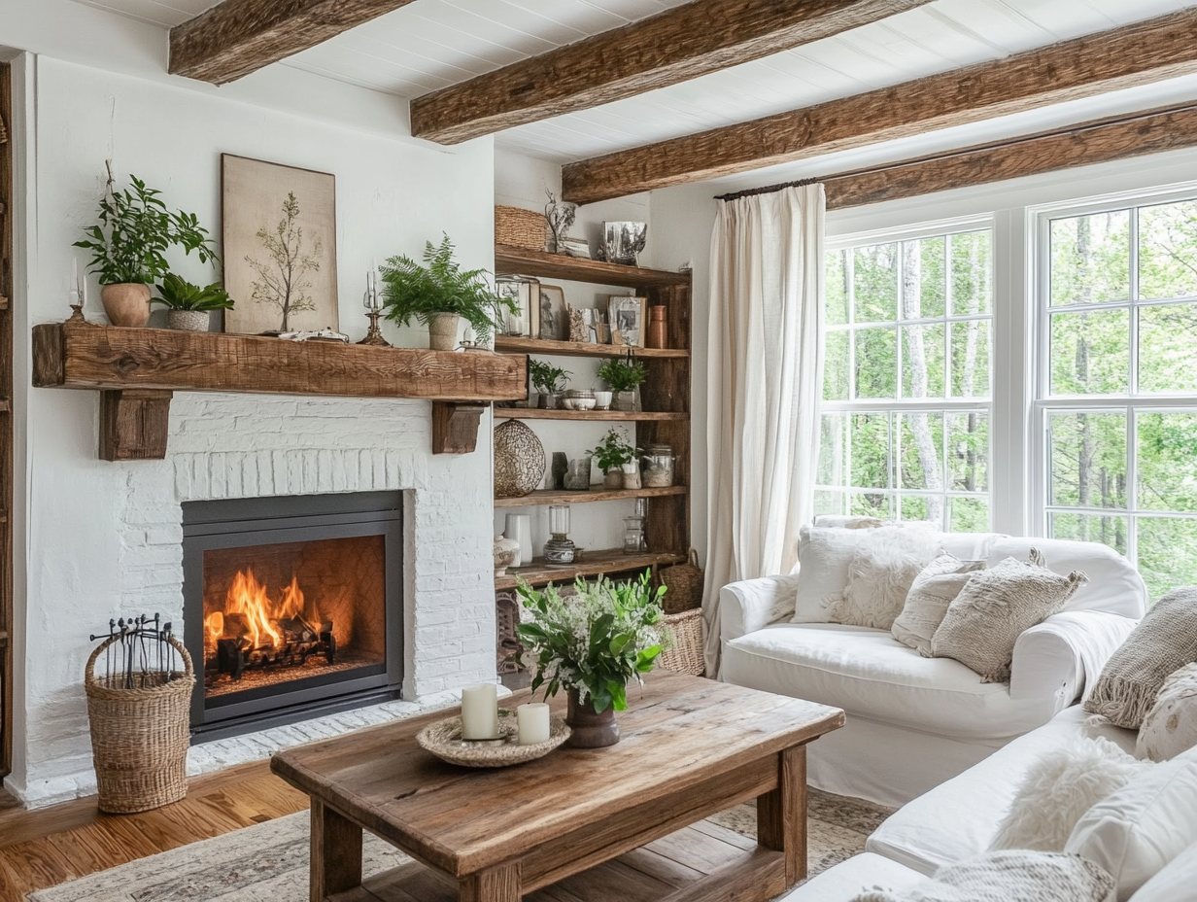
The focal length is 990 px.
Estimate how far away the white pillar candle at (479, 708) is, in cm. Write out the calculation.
Edge pixels: (479, 684), (480, 739)
True size ≈ 12.0 cm
Size in pixels = √((480 - 479)² + (739 - 684)²) = 55 px
Distance from the camera = focal length × true size / size in pixels = 990 × 12.0 / 55 = 216.0 cm
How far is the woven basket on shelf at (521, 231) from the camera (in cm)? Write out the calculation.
Edge pixels: (494, 223), (548, 232)
True size ≈ 24.0 cm
Size in pixels = √((548 - 494)² + (232 - 223)²) = 55 px
Distance from the camera = focal length × true size / size in pixels = 990 × 24.0 / 55 = 432.0 cm
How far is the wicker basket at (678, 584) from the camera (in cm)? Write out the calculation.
Edge pixels: (689, 546), (689, 610)
True size ≈ 31.2 cm
Size in pixels = 610 - 546 = 64 px
Distance from the camera = focal length × true size / size in pixels = 990 × 31.2 / 64 = 482.6 cm
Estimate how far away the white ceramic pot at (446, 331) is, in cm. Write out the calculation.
Edge pixels: (444, 312), (444, 350)
True size ≈ 14.6 cm
Size in pixels = 350 - 312 = 38 px
Distance from the camera = focal length × true size / size in pixels = 990 × 14.6 / 38 = 380.4 cm
